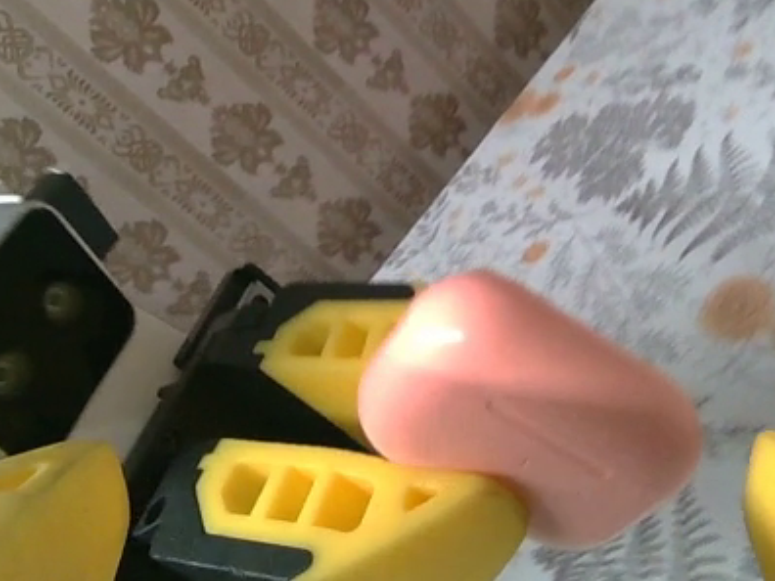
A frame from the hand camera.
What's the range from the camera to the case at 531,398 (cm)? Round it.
The depth of the case at 531,398 is 12 centimeters.

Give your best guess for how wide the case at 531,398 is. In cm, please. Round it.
To fit around the case at 531,398, the fingers should spread 3 centimeters.

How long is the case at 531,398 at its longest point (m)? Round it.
At its longest, the case at 531,398 measures roughly 0.06 meters.

